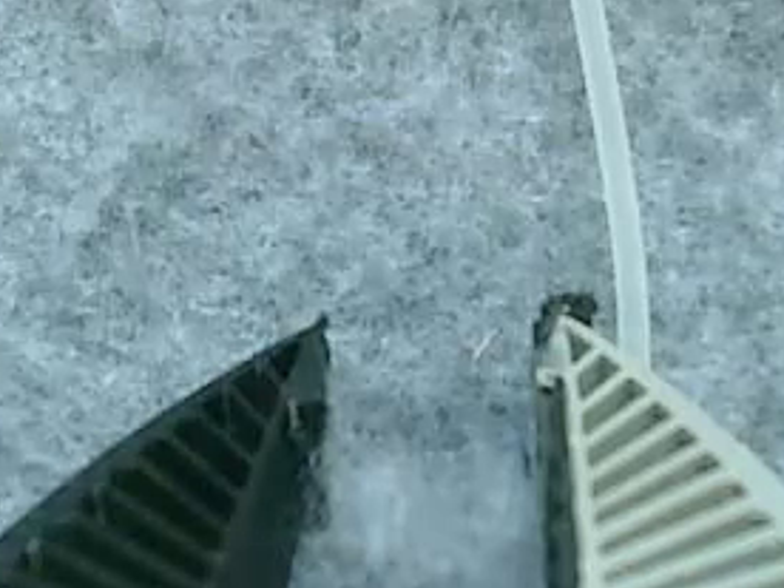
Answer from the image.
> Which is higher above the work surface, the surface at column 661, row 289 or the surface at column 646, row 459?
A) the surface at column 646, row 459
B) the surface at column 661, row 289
A
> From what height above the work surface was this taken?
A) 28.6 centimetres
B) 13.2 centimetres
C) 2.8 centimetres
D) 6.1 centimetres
B
